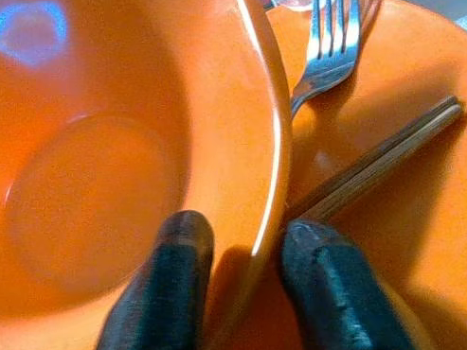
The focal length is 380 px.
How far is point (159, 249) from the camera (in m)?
0.076
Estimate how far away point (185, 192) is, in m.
0.150
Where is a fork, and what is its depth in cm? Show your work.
Position in the image: (332, 53)
Endpoints: (308, 46), (357, 56)
Span in the image = sqrt((357 - 308)^2 + (56 - 46)^2) = 50 px
Physical span: about 2.1 cm
Depth = focal length * physical span / span in the image = 380 * 2.1 / 50 = 16.0 cm
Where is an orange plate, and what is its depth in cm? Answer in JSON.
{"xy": [83, 112], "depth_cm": 18.9}
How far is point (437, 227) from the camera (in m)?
0.103
